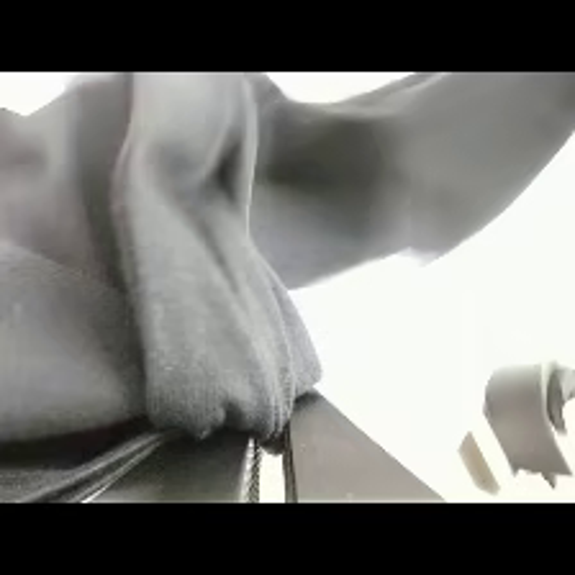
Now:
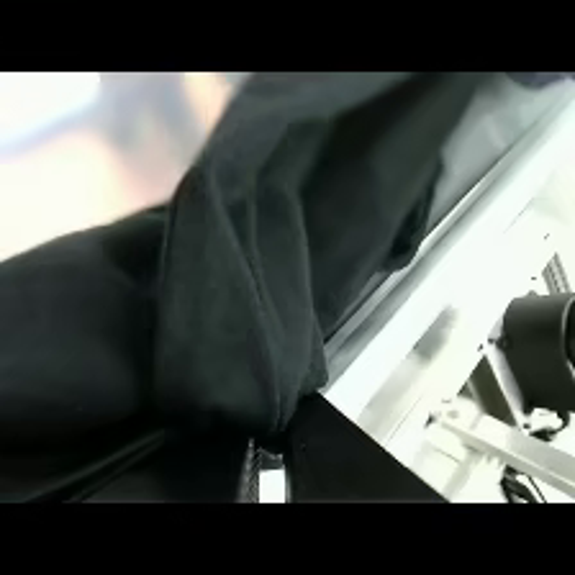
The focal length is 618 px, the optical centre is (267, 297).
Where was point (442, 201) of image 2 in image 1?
hidden
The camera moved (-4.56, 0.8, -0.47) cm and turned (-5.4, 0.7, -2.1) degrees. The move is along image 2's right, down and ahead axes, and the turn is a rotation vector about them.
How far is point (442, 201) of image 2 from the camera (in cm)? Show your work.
In image 1: hidden, so can't triangulate
Depth by eye ≈ 66.6 cm
